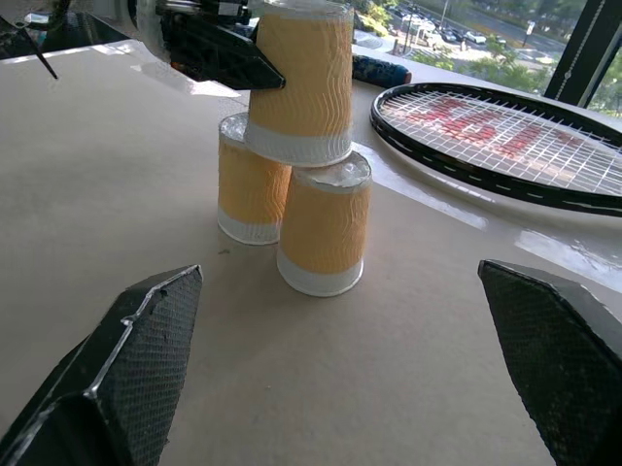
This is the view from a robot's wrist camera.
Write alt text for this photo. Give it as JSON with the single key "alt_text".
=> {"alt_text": "A gripper's view of a table by a window, where another robot gripper is at the top of a small stack of three upside-down paper cups, with a racket lying nearby."}
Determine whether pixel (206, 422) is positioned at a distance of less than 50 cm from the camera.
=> yes
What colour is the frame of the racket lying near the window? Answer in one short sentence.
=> The racket's frame is black.
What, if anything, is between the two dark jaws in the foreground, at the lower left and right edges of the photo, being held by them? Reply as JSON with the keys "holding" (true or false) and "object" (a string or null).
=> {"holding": false, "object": null}
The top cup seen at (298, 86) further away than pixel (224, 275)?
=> no
